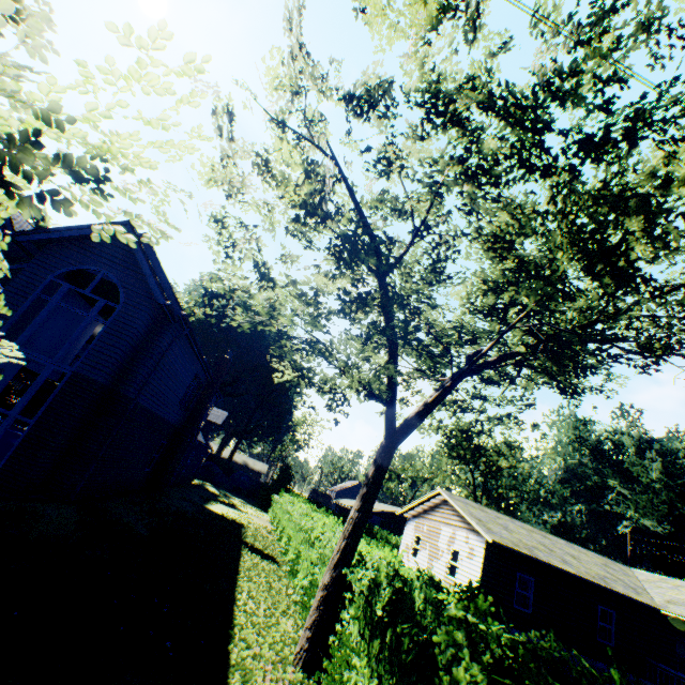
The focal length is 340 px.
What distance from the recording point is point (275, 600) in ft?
32.8

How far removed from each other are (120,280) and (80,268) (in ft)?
4.39

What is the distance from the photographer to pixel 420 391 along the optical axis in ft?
45.9

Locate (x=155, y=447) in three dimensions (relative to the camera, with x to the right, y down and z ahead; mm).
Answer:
(-9492, 5358, 17406)

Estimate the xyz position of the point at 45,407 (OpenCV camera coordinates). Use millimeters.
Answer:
(-8814, 1922, 10164)

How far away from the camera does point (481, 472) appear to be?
48.5m

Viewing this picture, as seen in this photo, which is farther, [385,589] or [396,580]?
[396,580]

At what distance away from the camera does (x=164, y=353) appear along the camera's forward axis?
13.1 m

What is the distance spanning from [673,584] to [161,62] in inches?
1312

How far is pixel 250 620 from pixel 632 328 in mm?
11807

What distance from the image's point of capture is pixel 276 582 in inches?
466

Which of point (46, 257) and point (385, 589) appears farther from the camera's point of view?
point (46, 257)

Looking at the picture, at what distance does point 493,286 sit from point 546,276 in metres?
1.24

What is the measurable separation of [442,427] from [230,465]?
103ft

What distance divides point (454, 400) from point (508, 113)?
9933 mm

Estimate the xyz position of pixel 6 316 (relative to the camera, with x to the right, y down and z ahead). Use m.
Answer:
(-10.55, -0.82, 10.77)

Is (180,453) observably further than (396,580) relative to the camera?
Yes

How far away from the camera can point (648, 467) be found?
54.9m

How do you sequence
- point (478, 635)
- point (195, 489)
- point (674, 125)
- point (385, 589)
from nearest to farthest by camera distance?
point (478, 635), point (674, 125), point (385, 589), point (195, 489)

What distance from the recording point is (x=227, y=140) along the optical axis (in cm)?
763

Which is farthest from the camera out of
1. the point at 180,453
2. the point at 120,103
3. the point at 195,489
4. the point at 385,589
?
the point at 195,489

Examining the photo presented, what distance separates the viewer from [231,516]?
72.8ft

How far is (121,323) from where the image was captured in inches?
453
